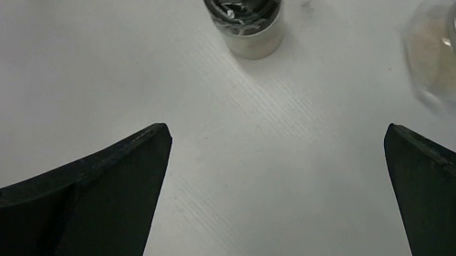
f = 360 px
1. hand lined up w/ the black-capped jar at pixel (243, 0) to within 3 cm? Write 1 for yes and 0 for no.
0
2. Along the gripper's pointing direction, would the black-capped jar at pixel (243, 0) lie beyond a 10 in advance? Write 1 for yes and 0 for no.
0
